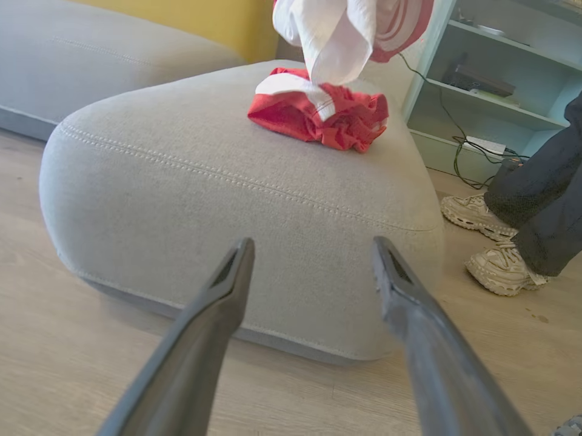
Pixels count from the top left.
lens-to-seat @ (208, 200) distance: 375 mm
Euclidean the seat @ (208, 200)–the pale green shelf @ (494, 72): 1689 mm
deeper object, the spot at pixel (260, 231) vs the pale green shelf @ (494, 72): the pale green shelf @ (494, 72)
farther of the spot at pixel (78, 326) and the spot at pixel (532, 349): the spot at pixel (532, 349)
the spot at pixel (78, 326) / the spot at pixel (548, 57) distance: 1995 mm
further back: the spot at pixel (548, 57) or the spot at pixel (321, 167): the spot at pixel (548, 57)
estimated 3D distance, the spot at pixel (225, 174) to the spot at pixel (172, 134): 96 mm
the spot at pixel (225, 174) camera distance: 371 mm
